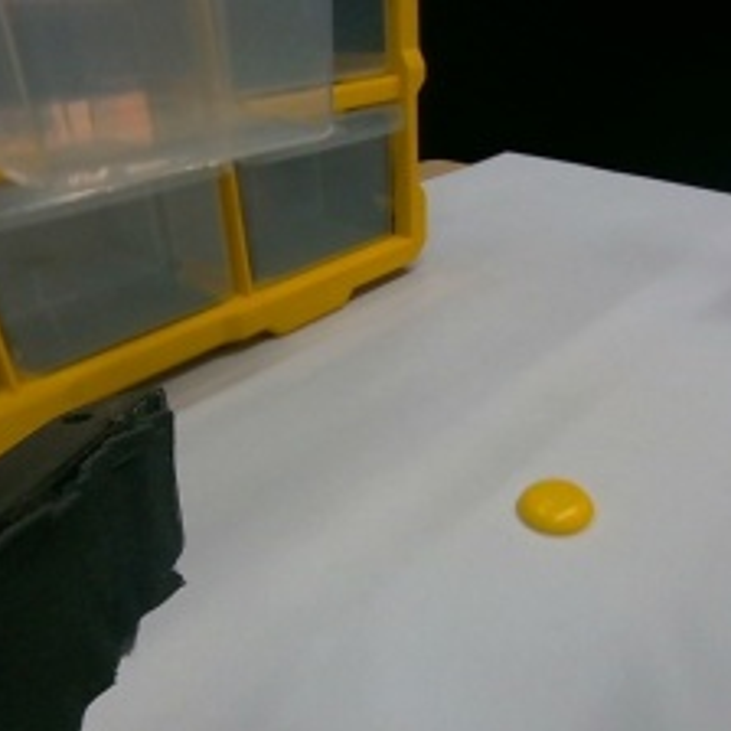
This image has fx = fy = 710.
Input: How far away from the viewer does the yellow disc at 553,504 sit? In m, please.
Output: ~0.269 m
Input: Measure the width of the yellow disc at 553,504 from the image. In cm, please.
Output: ~2.8 cm
